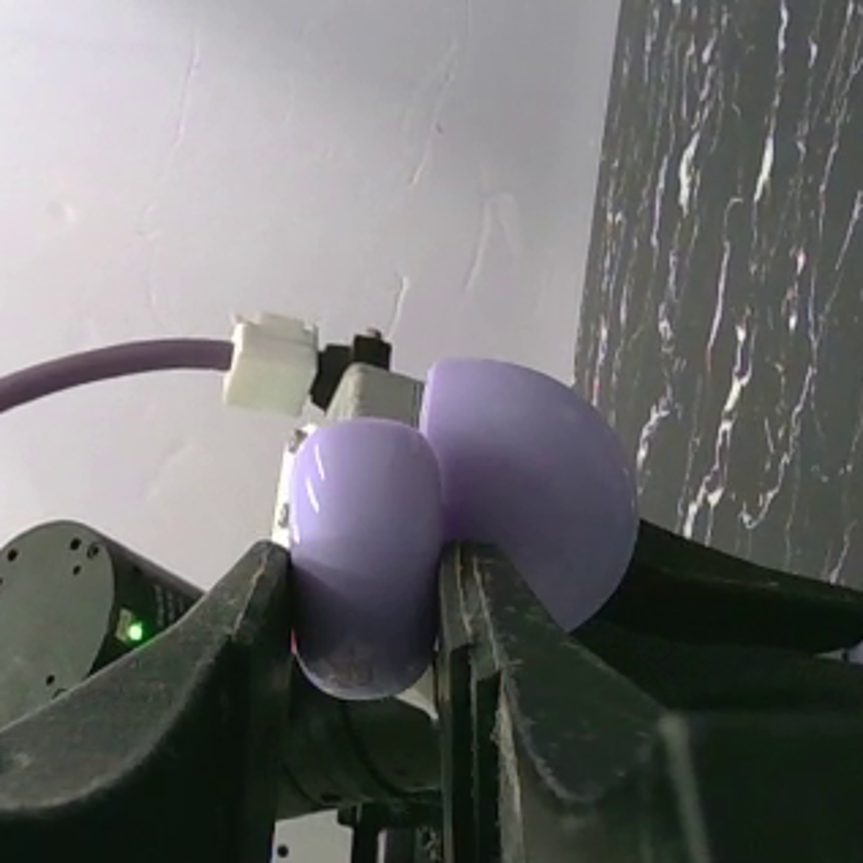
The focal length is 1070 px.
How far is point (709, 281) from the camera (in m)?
0.51
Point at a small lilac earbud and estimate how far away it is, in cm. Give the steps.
Location: (363, 488)
Endpoints: (366, 420), (366, 698)
Apparent size = 698 − 420 = 278 px
Physical size ≈ 3.6 cm
Depth = focal length × physical size ÷ apparent size = 1070 × 3.6 ÷ 278 = 13.9 cm
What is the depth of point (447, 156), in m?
0.84
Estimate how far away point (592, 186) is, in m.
0.85
